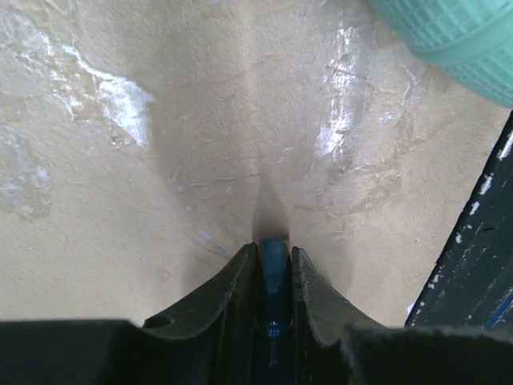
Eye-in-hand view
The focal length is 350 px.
the blue strip at (272, 260) distance (gripper tips) (centimetres): 0.5
